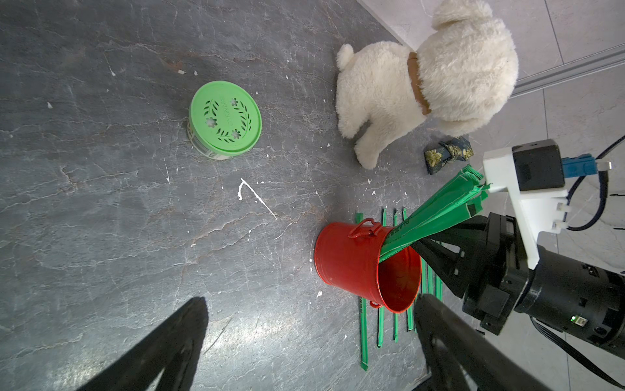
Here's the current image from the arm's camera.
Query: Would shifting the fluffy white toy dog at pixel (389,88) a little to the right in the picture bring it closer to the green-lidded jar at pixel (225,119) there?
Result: No.
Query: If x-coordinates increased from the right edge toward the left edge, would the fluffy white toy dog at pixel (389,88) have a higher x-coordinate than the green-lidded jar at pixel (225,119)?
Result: No.
